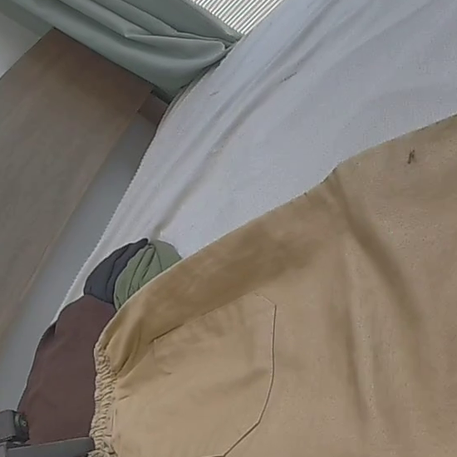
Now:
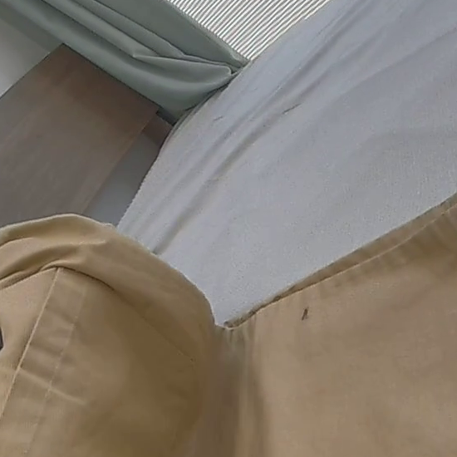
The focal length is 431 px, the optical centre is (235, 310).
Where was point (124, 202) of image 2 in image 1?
[124, 181]
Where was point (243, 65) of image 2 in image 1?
[236, 39]
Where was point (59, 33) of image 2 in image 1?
[49, 17]
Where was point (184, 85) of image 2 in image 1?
[179, 62]
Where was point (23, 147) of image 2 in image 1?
[20, 133]
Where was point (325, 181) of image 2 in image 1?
[329, 143]
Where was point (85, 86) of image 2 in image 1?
[79, 69]
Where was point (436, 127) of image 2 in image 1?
[437, 84]
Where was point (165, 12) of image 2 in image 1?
out of view
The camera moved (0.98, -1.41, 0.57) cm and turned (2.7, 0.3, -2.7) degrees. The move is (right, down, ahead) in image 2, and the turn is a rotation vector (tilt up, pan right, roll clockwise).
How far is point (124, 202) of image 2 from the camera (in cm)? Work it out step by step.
In image 1: (124, 181)
Lens distortion: too large to triangulate
Depth ~ 122.7 cm
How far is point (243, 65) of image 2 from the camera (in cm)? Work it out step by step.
In image 1: (236, 39)
Lens distortion: too large to triangulate
Depth ~ 117.4 cm
